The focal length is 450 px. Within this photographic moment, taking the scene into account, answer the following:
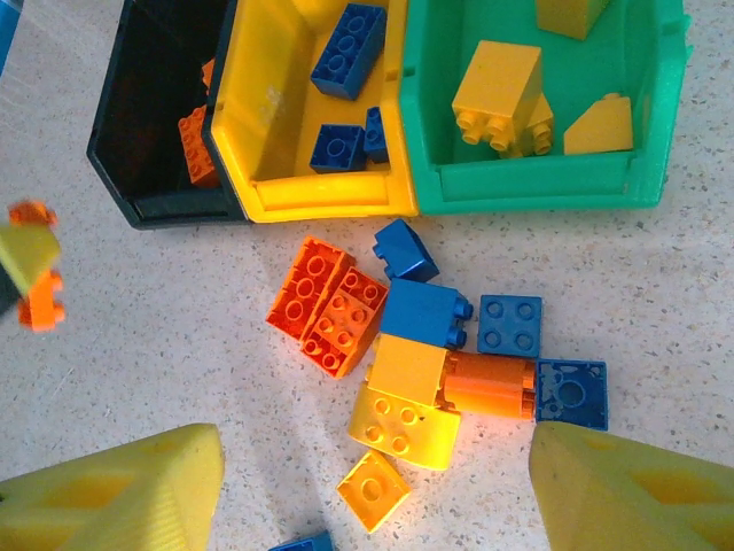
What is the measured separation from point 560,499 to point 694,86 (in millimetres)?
263

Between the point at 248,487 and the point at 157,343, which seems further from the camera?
the point at 157,343

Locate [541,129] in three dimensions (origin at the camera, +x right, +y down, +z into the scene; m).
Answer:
(0.093, -0.081, 0.241)

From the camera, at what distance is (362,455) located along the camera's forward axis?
27.2 centimetres

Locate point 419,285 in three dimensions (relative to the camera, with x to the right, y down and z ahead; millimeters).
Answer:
(28, 3, 249)

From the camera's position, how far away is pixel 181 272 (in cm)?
36.7

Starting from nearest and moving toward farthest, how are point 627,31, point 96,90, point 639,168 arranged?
point 639,168, point 627,31, point 96,90

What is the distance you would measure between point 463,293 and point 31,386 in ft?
1.33

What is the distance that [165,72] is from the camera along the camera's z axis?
1.223 feet

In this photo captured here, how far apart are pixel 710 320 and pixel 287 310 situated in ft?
0.76

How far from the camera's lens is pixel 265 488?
0.960ft

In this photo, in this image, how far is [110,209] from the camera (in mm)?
423

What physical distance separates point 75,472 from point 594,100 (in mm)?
295

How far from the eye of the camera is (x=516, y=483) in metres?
0.23

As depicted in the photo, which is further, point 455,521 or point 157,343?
point 157,343

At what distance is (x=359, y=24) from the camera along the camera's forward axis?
321mm

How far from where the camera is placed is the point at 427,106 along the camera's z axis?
23.4 centimetres
